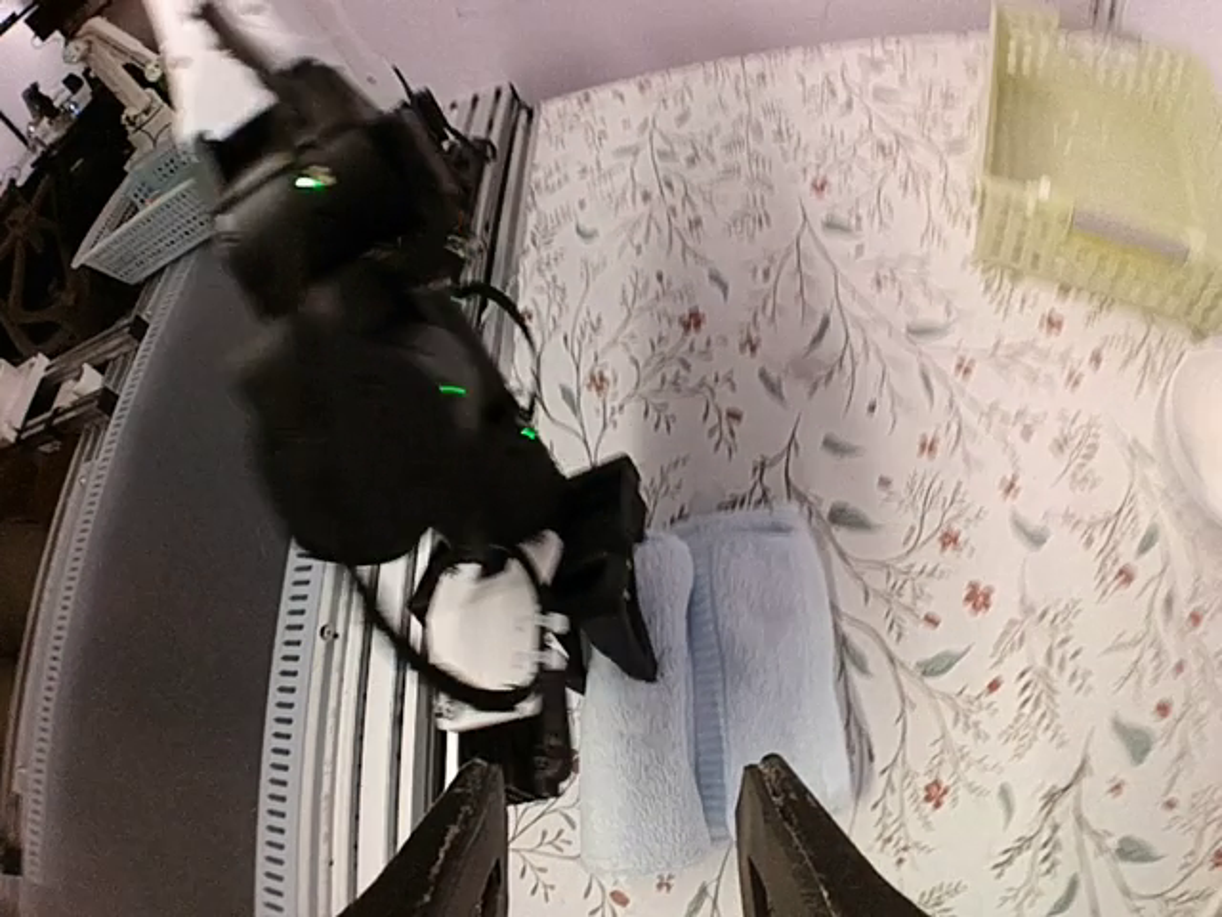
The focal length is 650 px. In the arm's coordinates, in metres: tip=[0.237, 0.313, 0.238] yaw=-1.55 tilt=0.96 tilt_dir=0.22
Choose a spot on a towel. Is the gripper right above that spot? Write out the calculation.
Towel: at (736, 610)
Spot straight below the gripper: (755, 769)
Error right in the image ≈ -0.004 m
Error up in the image ≈ 0.086 m
Image right, in the arm's axes = (cos(yaw), sin(yaw)) = (cos(-1.55), sin(-1.55)) = (0.021, -1.000)
Image up, in the arm's axes = (-sin(yaw), cos(yaw)) = (1.000, 0.021)
Move = error right × image right + error up × image up = -0.004 × (0.021, -1.000) + 0.086 × (1.000, 0.021) = (0.086, 0.006) m
New position = tip + move = (0.237, 0.313) + (0.086, 0.006) = (0.323, 0.319) m
Length of the move = √(0.086² + 0.006²) = 0.086 m
Lined up (within 0.02 m)? 0.086 ≥ 0.02, so no
